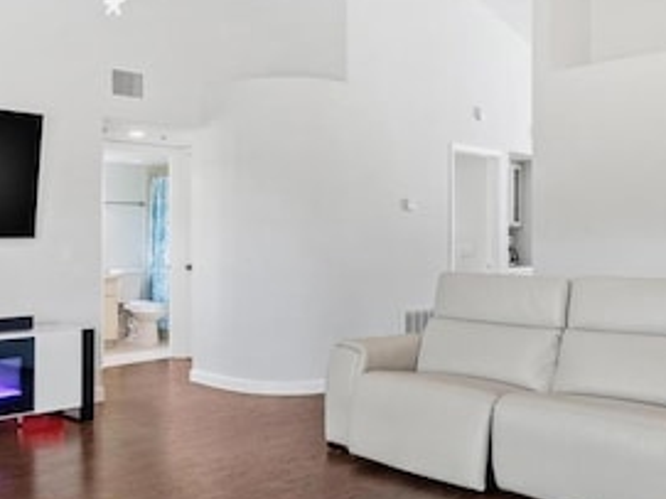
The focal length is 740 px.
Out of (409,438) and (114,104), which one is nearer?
(409,438)

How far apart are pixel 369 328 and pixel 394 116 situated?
1.78 meters

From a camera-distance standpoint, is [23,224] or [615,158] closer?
[23,224]

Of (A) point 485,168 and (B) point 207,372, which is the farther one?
(A) point 485,168

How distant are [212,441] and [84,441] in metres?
0.75

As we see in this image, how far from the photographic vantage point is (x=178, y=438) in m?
4.31

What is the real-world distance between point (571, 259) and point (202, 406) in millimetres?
2770

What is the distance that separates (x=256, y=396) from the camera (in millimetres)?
5490

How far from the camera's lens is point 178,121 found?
18.9 ft

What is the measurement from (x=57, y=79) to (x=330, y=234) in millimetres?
2377

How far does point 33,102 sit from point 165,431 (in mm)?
2368

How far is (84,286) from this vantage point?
5.07 metres

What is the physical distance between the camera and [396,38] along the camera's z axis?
6484 millimetres

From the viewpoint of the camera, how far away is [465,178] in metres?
8.10

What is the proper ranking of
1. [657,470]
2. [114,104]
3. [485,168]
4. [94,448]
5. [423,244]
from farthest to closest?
[485,168] > [423,244] > [114,104] > [94,448] > [657,470]

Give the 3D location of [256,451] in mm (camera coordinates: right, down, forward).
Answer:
(-443, 1120, 4150)

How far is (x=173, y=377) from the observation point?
19.7 feet

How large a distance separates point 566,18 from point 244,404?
3.60 meters

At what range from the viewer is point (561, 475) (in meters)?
3.48

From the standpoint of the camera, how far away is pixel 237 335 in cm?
567

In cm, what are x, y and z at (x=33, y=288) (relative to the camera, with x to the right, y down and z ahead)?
(-205, 27, 477)

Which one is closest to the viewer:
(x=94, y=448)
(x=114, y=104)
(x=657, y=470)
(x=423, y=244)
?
(x=657, y=470)

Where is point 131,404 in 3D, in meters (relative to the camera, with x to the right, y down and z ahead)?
(-1.42, 1.09, 5.06)
